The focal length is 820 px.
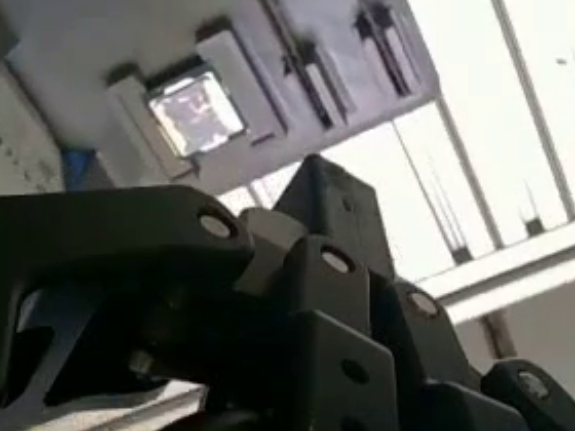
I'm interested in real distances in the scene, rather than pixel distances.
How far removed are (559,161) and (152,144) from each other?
196 millimetres

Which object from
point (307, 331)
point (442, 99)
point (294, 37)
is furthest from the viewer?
point (442, 99)

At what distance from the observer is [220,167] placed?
387mm

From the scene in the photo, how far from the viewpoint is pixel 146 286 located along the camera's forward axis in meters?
0.103

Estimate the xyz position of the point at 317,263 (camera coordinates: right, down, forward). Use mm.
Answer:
(4, 7, 115)

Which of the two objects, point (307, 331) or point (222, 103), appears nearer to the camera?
point (307, 331)

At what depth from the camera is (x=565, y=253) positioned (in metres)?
0.422

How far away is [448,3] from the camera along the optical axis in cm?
35.7

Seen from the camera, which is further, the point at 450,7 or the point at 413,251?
the point at 413,251

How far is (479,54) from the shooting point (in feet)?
1.210

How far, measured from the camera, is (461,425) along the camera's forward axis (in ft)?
0.298

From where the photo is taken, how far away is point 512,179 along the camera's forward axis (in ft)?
1.316

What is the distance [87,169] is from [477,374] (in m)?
0.288

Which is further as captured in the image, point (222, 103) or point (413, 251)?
point (413, 251)

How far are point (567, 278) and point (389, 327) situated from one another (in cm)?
33.5

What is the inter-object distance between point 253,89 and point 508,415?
0.915 ft

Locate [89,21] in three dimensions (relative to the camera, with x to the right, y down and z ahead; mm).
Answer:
(-86, -84, 354)

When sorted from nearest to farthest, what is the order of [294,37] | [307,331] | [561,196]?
[307,331]
[294,37]
[561,196]

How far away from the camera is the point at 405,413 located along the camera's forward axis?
0.336ft

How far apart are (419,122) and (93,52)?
0.503ft

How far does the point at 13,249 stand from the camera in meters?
0.089

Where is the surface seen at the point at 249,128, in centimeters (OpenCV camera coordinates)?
(-1.7, -4.0, 37.0)
